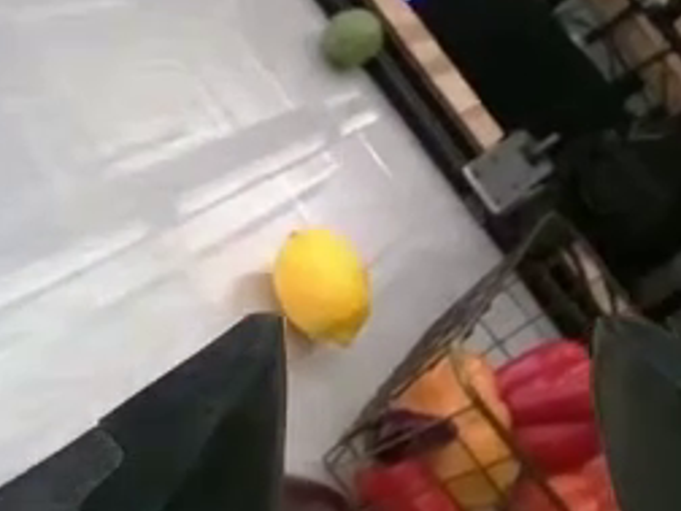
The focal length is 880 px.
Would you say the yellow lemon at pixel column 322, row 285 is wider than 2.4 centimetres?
yes
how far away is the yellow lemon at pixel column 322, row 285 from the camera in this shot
49.5 centimetres
